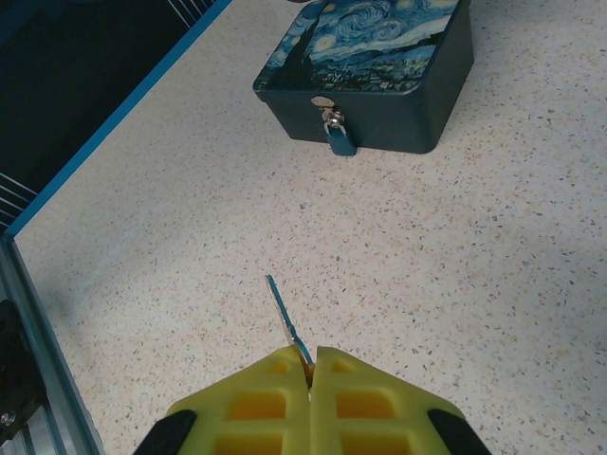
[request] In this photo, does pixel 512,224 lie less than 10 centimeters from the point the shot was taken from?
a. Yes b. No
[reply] b
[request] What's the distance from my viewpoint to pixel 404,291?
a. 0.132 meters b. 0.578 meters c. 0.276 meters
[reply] c
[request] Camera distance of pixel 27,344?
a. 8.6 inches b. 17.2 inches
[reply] b
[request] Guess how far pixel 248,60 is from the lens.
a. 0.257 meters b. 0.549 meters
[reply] b
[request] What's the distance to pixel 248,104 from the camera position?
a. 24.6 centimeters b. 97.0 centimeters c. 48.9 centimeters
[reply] c
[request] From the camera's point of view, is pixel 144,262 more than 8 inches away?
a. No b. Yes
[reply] b
